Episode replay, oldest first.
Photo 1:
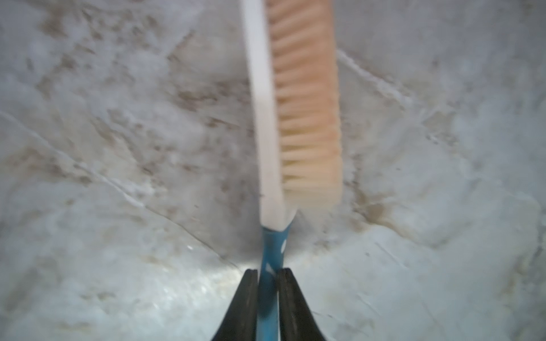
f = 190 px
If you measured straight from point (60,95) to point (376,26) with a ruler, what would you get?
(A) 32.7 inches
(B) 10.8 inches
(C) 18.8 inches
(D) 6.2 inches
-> D
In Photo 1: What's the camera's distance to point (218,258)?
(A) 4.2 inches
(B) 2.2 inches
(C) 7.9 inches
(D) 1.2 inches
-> A
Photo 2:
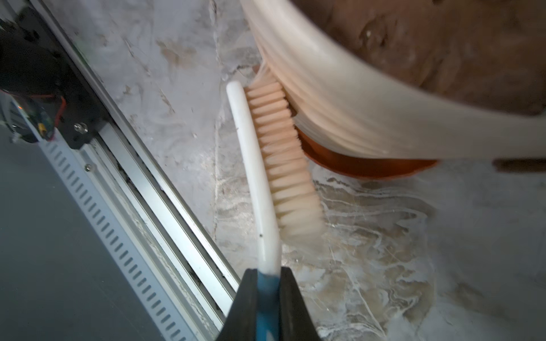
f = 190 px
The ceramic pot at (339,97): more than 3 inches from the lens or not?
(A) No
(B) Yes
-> A
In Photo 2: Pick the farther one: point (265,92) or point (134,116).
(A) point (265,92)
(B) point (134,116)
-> B
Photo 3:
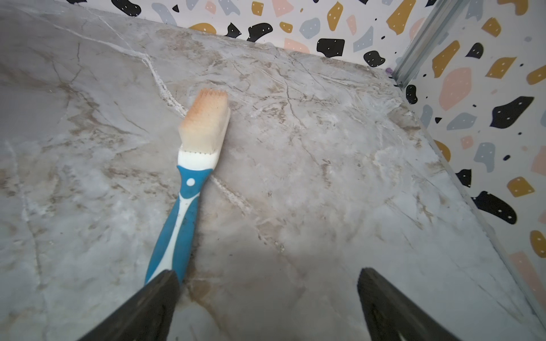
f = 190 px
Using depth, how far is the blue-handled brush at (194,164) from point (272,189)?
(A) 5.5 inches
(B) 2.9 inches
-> B
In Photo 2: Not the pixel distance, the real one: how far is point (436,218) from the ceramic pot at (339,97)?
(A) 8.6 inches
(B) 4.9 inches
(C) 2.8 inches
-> A
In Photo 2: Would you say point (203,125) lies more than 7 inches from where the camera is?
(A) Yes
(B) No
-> A
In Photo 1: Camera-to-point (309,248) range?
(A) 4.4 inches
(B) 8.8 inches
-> A
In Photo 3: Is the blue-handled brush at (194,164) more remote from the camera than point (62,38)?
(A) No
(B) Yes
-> A
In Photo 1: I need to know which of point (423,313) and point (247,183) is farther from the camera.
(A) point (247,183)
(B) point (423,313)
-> B
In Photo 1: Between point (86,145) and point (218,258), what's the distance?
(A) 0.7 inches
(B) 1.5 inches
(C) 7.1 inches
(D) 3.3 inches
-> D
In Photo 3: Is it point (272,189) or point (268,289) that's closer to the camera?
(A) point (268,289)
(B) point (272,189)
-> A
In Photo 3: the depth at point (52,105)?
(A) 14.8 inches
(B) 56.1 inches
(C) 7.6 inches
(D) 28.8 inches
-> C
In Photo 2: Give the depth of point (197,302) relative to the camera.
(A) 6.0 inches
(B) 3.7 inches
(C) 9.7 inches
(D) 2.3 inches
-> C
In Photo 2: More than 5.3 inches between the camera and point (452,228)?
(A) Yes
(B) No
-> A
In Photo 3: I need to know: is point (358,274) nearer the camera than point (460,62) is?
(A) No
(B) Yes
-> B
